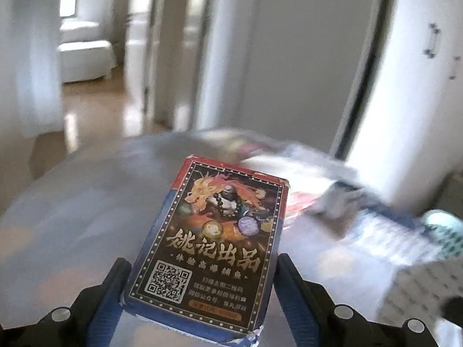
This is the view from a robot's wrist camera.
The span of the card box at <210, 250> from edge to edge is 5.8 cm.
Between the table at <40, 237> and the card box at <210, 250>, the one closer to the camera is the card box.
